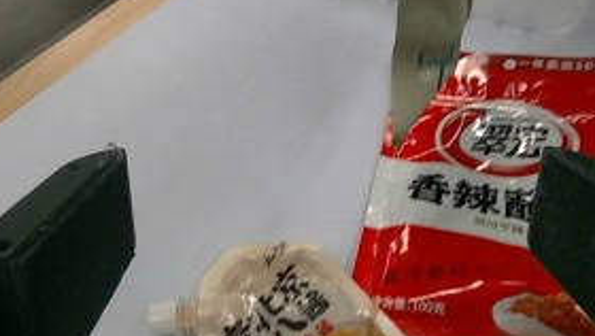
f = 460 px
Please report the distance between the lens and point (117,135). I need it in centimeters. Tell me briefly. The distance from the camera to point (117,135) is 36.2 centimeters.
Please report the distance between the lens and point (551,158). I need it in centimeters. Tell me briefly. The distance from the camera to point (551,158) is 8.7 centimeters.
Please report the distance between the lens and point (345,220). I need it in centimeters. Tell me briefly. The distance from the camera to point (345,220) is 29.4 centimeters.
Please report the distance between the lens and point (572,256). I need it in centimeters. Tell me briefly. The distance from the camera to point (572,256) is 8.5 centimeters.
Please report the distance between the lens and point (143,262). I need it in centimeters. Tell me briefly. The distance from the camera to point (143,262) is 29.1 centimeters.
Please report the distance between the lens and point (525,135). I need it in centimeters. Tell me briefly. The distance from the camera to point (525,135) is 30.9 centimeters.
